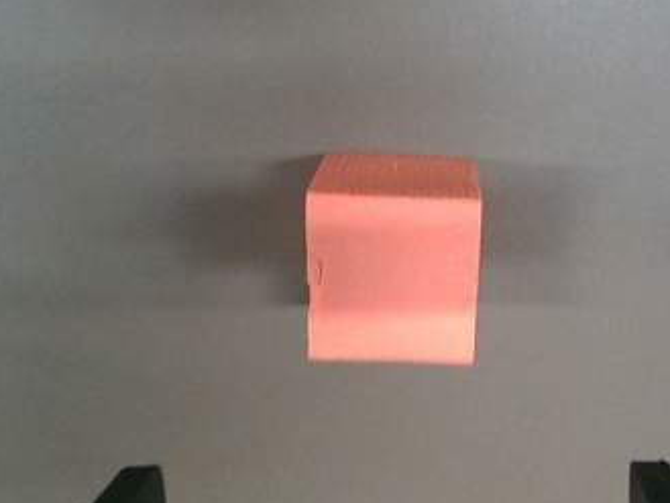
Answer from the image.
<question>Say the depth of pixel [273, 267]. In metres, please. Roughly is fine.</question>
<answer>Somewhere near 0.34 m.</answer>
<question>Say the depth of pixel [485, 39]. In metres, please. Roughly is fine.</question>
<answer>Somewhere near 0.30 m.</answer>
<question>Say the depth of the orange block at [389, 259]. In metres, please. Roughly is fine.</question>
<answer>Somewhere near 0.27 m.</answer>
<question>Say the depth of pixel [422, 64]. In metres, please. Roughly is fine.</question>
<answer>Somewhere near 0.30 m.</answer>
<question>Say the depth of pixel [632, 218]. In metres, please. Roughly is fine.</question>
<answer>Somewhere near 0.31 m.</answer>
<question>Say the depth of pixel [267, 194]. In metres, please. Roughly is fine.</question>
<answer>Somewhere near 0.33 m.</answer>
